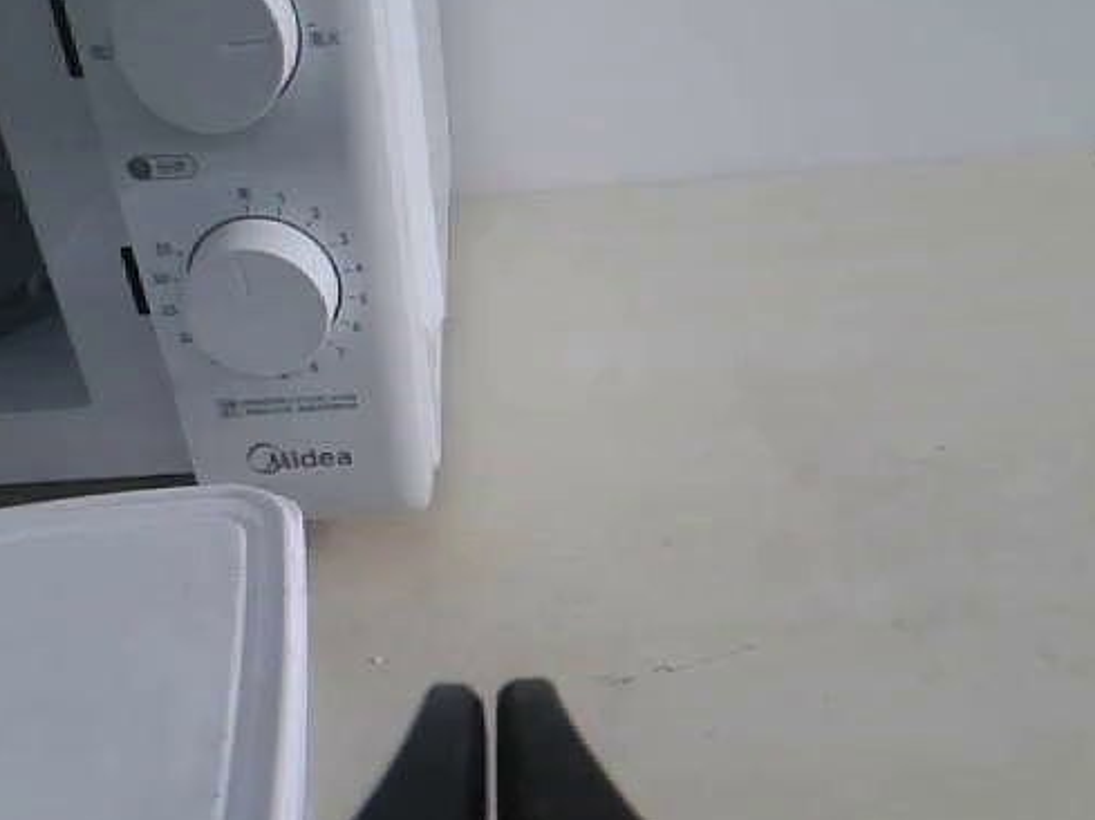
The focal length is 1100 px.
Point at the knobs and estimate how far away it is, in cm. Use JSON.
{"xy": [263, 294], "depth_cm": 32.5}
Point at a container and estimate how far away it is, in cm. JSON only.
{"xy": [30, 738], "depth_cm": 27.2}
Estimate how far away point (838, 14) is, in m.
0.618
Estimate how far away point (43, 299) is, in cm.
45.0
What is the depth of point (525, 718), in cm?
10.6
